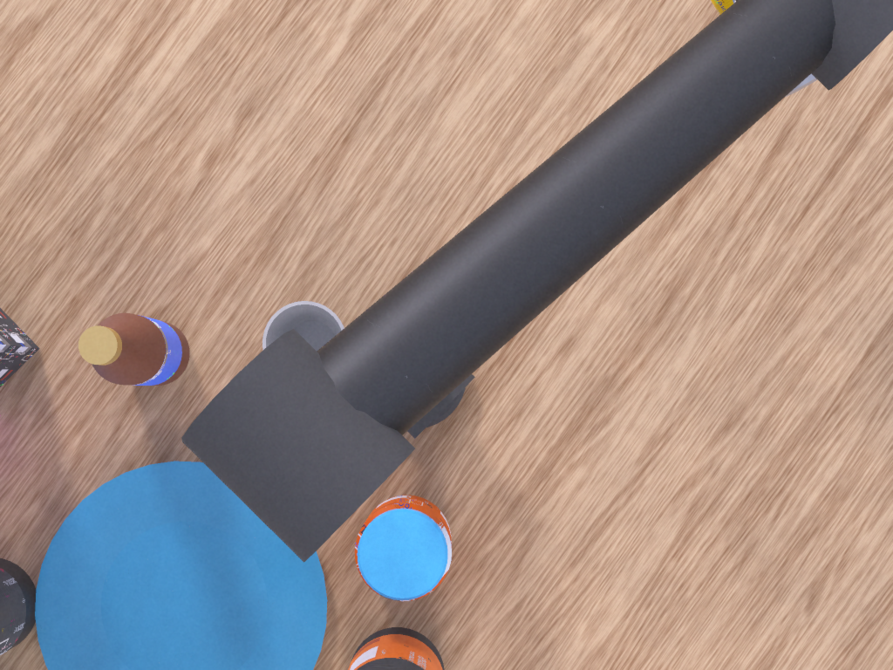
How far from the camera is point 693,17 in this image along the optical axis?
1.365m

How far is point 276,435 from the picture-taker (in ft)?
2.071

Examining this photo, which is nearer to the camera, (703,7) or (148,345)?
(148,345)

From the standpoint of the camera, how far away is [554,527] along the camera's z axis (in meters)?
1.346

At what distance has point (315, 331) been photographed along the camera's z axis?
4.427ft

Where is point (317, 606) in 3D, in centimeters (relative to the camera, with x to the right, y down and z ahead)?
(-11.7, 24.7, 132.5)

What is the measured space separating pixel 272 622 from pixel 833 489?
1.739 ft

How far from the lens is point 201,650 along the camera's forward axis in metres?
1.338

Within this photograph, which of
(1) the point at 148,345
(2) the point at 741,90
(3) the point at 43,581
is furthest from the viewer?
(3) the point at 43,581

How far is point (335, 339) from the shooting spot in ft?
2.204

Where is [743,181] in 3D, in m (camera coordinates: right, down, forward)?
(0.276, -0.143, 1.359)

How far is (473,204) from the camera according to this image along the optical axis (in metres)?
1.358

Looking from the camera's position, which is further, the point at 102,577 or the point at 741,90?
the point at 102,577

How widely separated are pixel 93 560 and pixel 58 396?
0.507 ft

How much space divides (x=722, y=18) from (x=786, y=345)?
637mm

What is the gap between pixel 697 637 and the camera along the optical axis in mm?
1342

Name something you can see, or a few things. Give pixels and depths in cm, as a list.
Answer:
- bottle (135, 350): 117.9 cm
- plate (175, 581): 134.0 cm

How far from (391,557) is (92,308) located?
37.9 cm
